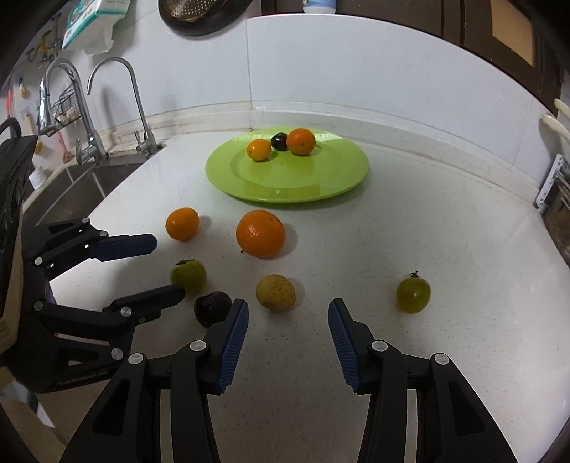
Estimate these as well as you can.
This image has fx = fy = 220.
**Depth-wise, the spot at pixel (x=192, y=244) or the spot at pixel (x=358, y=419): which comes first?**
the spot at pixel (x=358, y=419)

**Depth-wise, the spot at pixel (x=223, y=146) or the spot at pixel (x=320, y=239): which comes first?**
the spot at pixel (x=320, y=239)

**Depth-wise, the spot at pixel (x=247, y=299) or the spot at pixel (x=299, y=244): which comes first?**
the spot at pixel (x=247, y=299)

